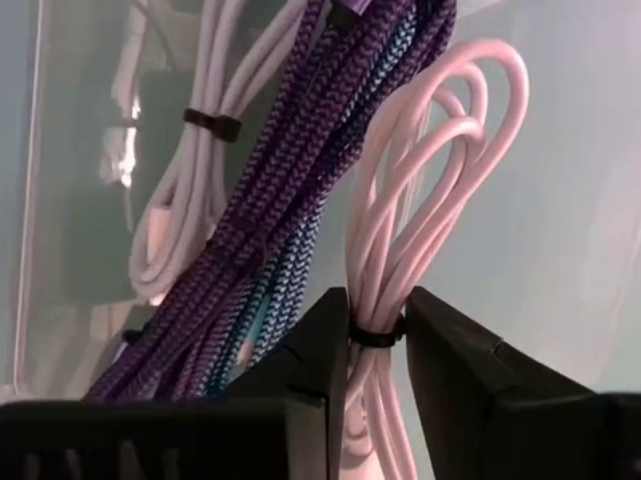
Q: What's the z-distance of point (481, 212) from the camera?
A: 0.35 metres B: 0.16 metres
A: B
Q: What's the z-distance of point (382, 362) from the camera?
A: 0.10 metres B: 0.05 metres
A: A
Q: What's the z-distance of point (270, 379) from the camera?
A: 0.03 metres B: 0.06 metres
A: B
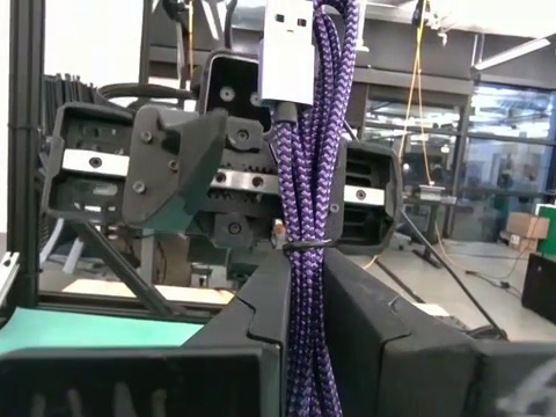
Q: What's the z-distance of point (439, 131) from the camera?
A: 8.04 metres B: 4.86 metres
A: B
Q: What's the z-distance of point (276, 109) from the camera?
A: 0.05 metres B: 0.11 metres
A: B
Q: What's the z-distance of point (90, 48) from the camera?
A: 16.16 metres B: 7.66 metres C: 34.13 metres D: 3.63 metres
A: D
